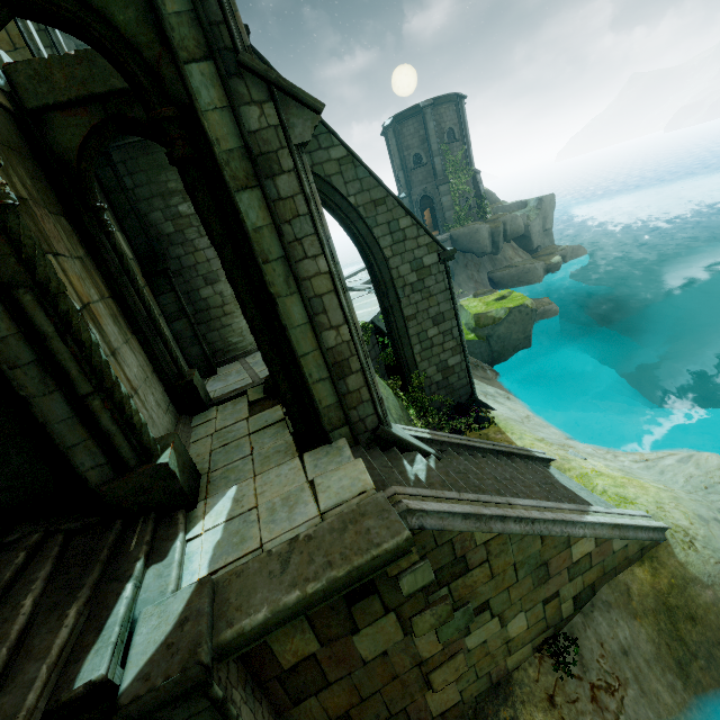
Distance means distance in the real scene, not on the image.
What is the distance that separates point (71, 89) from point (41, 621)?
8.87m

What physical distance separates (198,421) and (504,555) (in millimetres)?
7145

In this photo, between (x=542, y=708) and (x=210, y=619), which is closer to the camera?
(x=210, y=619)

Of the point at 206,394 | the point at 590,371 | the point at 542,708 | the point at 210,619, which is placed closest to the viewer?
the point at 210,619

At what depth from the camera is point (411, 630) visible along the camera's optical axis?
16.3 ft

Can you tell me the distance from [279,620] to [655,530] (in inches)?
274

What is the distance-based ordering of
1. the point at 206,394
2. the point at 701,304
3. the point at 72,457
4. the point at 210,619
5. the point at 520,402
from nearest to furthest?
1. the point at 210,619
2. the point at 72,457
3. the point at 206,394
4. the point at 520,402
5. the point at 701,304

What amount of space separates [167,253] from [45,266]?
829 centimetres

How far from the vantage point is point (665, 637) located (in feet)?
19.4

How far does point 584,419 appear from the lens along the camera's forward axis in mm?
12781

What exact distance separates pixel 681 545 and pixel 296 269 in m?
8.34

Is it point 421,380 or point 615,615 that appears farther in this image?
point 421,380

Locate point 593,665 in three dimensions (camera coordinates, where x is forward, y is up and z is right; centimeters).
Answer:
(597, -507, 387)

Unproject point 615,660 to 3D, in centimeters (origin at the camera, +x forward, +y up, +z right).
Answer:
(595, -498, 423)

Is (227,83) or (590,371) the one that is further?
(590,371)

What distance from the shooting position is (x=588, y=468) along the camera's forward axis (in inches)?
348

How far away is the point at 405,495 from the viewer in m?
4.87

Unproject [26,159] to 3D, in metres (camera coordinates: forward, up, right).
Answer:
(6.62, 3.70, -6.14)

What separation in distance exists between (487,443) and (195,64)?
28.4 ft

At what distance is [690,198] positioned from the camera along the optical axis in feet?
185

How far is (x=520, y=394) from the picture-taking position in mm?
14992

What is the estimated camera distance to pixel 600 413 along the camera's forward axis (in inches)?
511

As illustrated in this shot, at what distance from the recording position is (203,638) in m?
3.39
